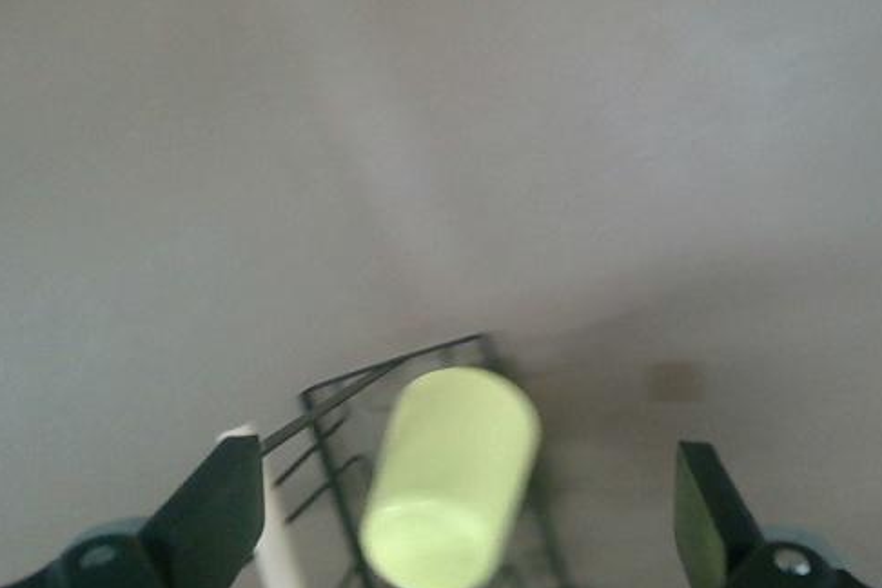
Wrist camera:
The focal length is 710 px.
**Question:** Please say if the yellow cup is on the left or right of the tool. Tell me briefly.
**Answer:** From what I can see, left.

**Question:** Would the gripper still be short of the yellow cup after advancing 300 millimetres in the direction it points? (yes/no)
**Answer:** no

